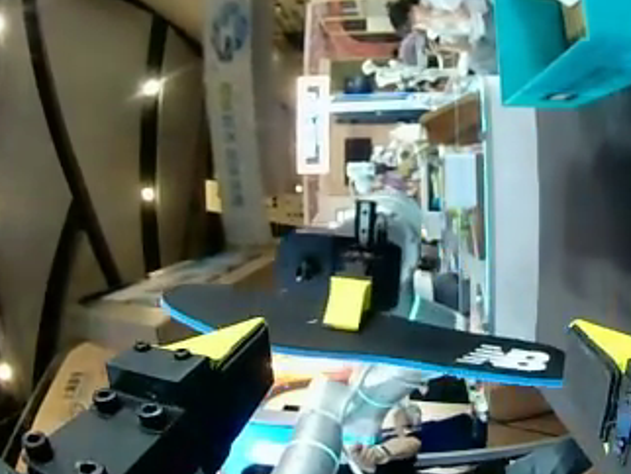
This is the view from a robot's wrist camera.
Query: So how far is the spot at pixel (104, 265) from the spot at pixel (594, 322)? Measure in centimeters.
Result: Approximately 624.0 centimeters
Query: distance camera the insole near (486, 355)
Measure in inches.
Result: Approximately 8.6 inches
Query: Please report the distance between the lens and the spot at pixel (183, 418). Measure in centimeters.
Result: Approximately 7.6 centimeters
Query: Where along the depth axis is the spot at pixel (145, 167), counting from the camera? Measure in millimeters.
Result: Approximately 6389 millimeters
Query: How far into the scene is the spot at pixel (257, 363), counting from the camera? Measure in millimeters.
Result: Approximately 115 millimeters
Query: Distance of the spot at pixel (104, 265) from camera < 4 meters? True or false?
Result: False
